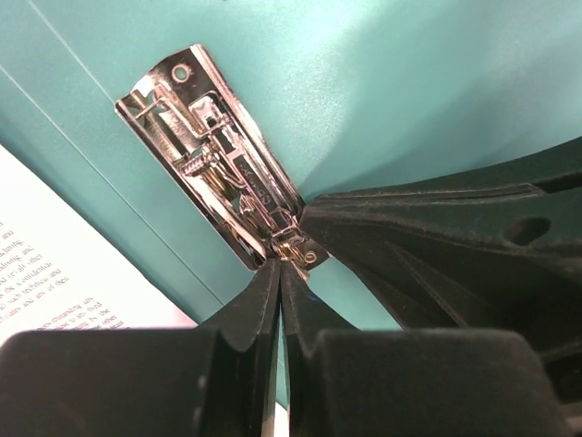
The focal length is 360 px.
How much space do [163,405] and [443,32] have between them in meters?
0.141

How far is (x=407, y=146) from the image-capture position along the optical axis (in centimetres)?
14.3

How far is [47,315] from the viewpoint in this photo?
0.152 m

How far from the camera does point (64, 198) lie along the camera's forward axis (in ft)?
0.430

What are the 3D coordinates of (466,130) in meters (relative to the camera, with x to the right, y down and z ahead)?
(0.070, -0.035, 0.144)

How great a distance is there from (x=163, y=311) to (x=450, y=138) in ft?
0.464

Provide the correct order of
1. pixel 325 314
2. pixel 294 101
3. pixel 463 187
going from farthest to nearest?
1. pixel 294 101
2. pixel 463 187
3. pixel 325 314

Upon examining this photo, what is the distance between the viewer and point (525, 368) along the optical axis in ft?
0.102

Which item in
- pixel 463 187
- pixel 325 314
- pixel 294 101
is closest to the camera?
pixel 325 314

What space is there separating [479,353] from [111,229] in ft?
0.453

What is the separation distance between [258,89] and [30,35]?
71 mm

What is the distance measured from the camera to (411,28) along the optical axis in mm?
124

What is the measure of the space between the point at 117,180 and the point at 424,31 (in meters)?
0.121

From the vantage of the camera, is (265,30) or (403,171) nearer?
(265,30)

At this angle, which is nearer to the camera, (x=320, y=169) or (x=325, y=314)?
(x=325, y=314)

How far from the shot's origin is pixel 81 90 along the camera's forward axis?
11.6 cm

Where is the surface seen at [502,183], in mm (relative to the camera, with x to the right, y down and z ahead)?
(58, -10, 100)

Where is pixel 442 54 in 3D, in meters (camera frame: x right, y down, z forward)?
(0.054, -0.058, 0.130)

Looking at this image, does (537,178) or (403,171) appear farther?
(403,171)

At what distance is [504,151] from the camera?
0.496 feet

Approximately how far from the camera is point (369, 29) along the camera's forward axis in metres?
0.122

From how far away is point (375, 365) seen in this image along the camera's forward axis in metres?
0.031

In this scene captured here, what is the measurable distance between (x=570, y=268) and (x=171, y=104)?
12.0cm
